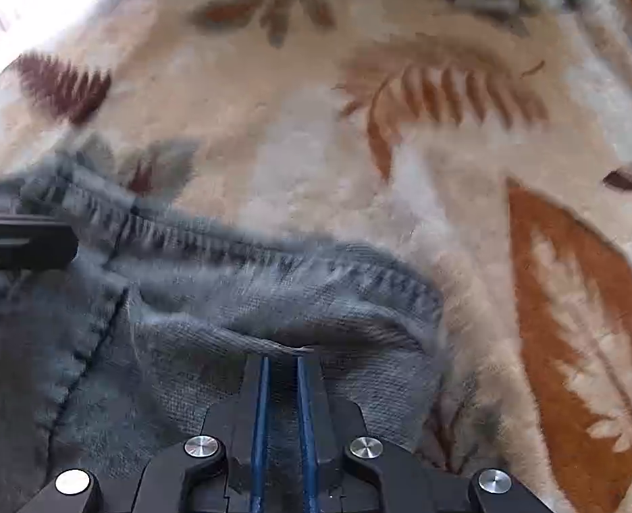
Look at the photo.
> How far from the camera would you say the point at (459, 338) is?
Estimated at 16.1 centimetres.
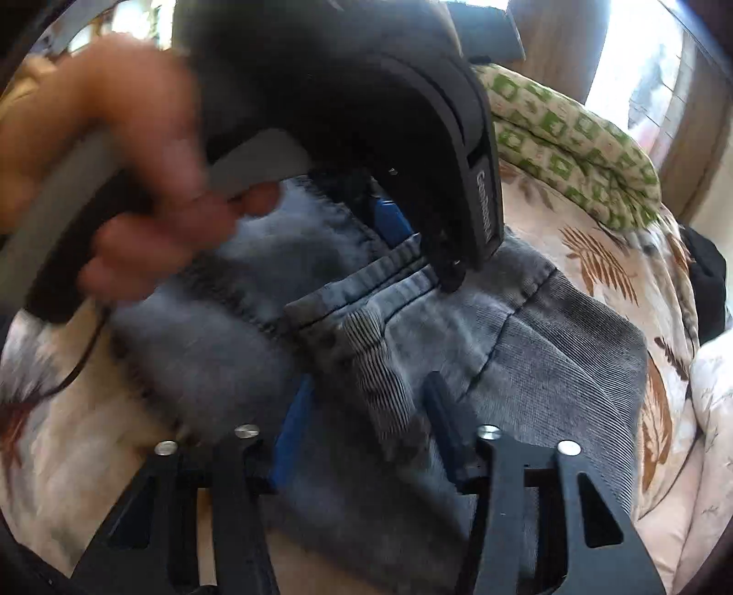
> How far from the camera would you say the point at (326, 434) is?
Estimated at 10.8 centimetres.
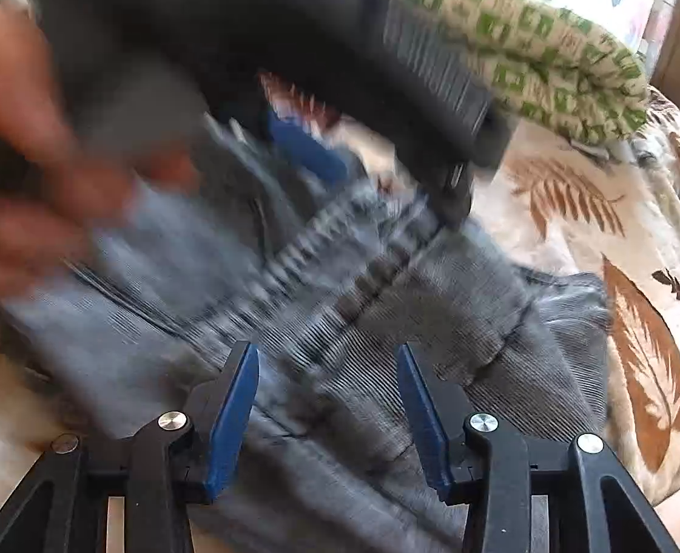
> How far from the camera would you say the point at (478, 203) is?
Estimated at 28.4 centimetres.
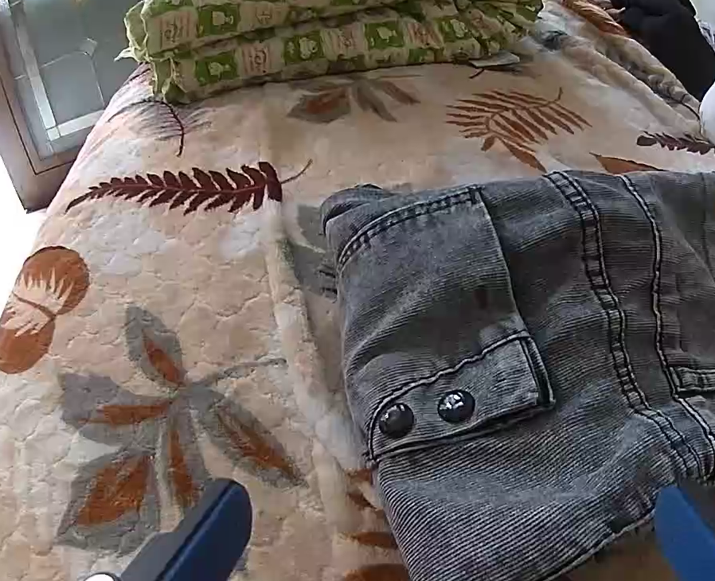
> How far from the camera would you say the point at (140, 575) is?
Estimated at 7.4 centimetres.
